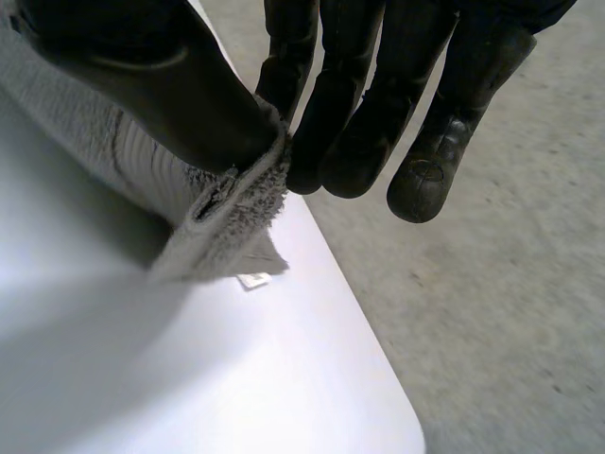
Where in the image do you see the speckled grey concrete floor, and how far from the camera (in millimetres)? [501, 313], 561 millimetres
